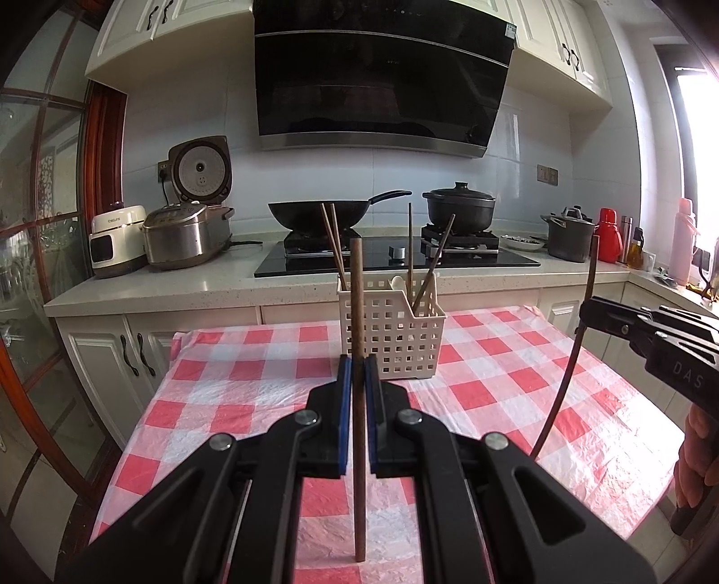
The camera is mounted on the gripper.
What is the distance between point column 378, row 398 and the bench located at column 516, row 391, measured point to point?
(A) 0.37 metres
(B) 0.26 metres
A
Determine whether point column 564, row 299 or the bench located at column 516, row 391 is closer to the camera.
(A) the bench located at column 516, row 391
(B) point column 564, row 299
A
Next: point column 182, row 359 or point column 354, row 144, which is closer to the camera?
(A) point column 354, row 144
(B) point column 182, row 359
B
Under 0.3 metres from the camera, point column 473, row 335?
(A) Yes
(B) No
B
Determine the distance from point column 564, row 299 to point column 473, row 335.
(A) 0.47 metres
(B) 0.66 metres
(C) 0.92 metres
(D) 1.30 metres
A
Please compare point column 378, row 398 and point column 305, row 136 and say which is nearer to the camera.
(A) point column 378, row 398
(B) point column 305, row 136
A
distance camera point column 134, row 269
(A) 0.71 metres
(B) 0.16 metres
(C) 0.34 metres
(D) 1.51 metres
A
